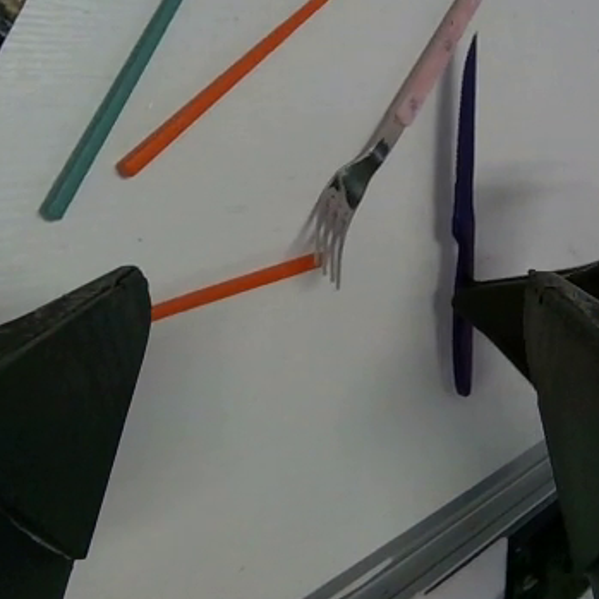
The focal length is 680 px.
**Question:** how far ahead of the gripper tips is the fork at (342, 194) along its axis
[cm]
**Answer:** Around 14.0 cm.

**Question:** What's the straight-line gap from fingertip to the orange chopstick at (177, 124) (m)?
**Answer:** Around 0.150 m.

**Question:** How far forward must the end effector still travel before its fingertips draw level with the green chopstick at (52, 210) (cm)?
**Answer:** Around 6.9 cm.

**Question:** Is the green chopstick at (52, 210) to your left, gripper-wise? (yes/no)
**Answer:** Yes.

